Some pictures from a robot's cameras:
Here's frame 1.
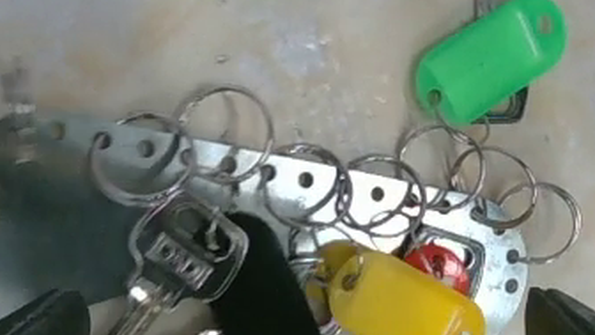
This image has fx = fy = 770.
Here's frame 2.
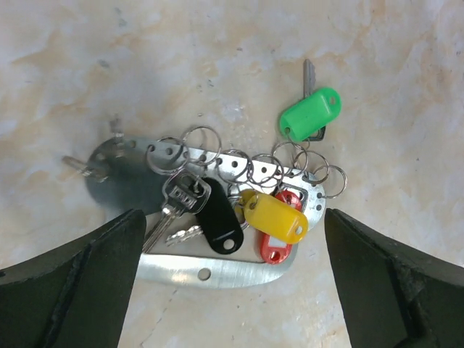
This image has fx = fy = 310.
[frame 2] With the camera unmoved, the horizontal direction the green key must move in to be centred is left.
